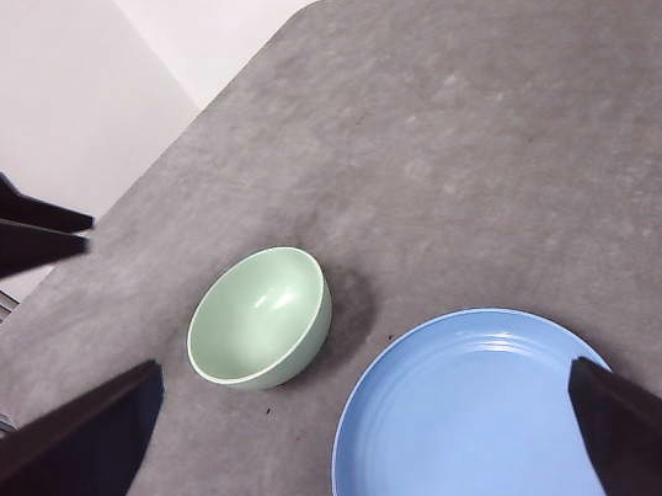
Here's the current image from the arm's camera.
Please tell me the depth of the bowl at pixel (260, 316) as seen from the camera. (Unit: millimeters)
545 mm

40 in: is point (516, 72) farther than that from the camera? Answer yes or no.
No

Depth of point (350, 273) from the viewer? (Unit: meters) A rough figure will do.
0.53 m

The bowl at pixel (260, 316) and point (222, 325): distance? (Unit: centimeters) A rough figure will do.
4 cm

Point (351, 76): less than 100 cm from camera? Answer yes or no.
Yes

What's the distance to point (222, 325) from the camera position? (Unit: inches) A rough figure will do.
21 in

